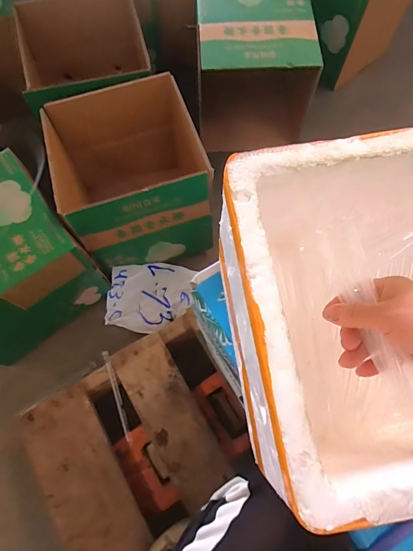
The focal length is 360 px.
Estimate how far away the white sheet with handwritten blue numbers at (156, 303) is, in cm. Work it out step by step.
Edges: (106, 298), (191, 298)
Physical size: about 20.3 cm
Apparent size = 191 - 106 = 85 px
Distance = focal length * physical size / apparent size = 360 * 20.3 / 85 = 86.0 cm
